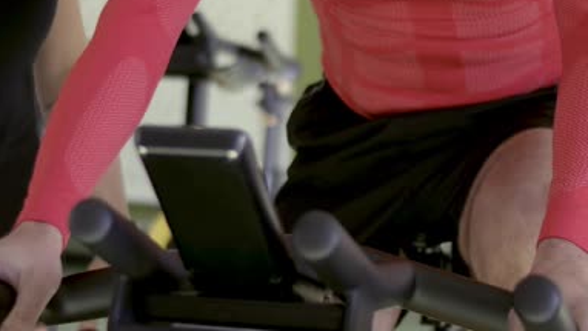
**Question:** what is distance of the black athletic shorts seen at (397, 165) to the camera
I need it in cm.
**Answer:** Depth: 257.5 cm.

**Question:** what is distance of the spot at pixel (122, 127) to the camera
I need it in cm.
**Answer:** Depth: 216.9 cm.

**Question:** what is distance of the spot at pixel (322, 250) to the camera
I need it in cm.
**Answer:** Depth: 163.1 cm.

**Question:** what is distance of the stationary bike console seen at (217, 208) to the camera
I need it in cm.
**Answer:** Depth: 173.4 cm.

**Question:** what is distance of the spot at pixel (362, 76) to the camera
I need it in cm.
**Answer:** Depth: 264.7 cm.

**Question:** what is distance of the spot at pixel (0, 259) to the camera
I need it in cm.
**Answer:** Depth: 199.6 cm.

